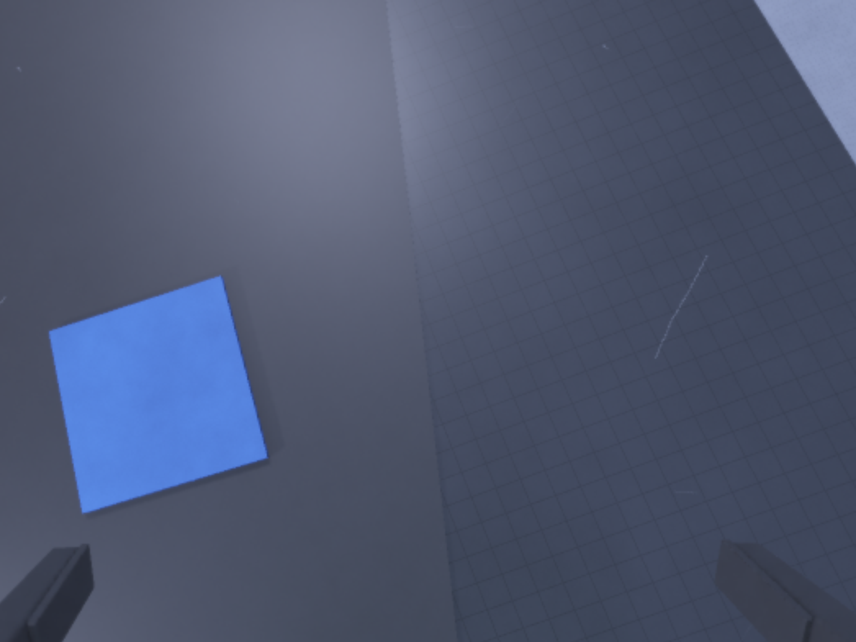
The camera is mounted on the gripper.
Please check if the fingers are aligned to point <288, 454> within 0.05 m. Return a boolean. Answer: False
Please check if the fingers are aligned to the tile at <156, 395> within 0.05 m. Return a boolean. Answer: False
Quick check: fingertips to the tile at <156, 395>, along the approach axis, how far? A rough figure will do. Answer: ~0.25 m.
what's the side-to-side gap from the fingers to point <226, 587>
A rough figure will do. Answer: 0.07 m to the left.
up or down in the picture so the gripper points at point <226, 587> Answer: Down.
